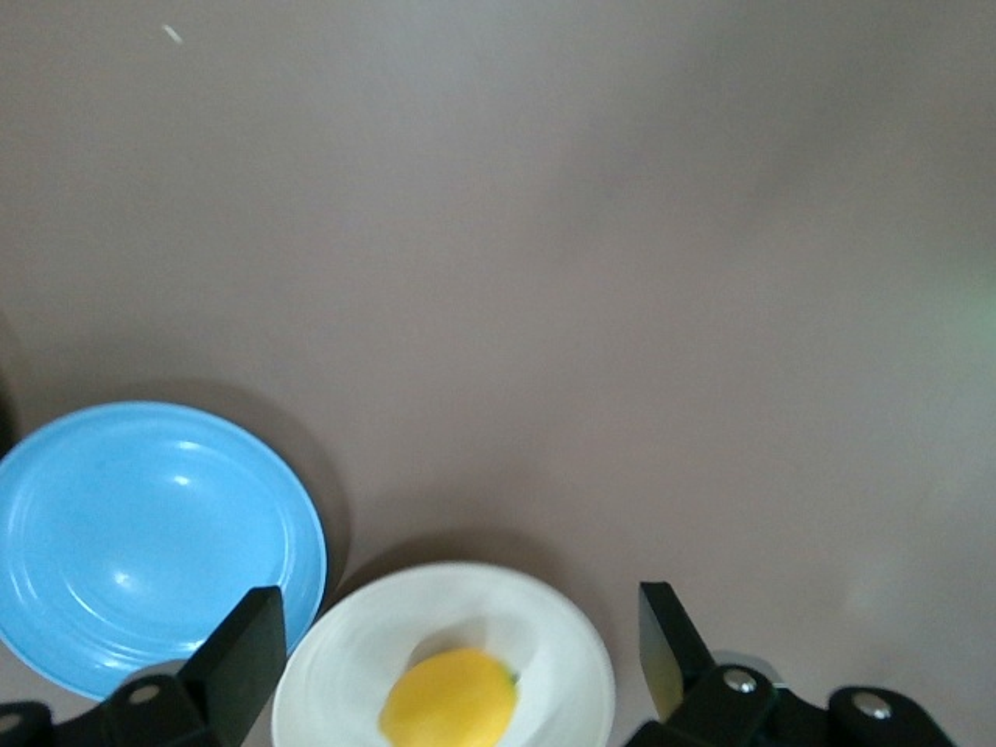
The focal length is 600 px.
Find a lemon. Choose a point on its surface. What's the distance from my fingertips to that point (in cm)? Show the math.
Where the fingertips would meet: pixel (462, 595), depth ~ 16.4 cm
Lemon: pixel (448, 701), depth ~ 36.7 cm
Ahead = object depth - fingertip depth = 36.7 - 16.4 = 20.3 cm
Right of the fingertips ~ -2.2 cm
Down from the fingertips ~ 14.0 cm
Straight-line distance = sqrt(ahead**2 + right**2 + down**2) = sqrt(20.3**2 + (-2.2)**2 + 14.0**2) = 24.8 cm
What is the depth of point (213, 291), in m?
0.348
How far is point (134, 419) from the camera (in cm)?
34.2
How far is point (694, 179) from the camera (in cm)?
36.6
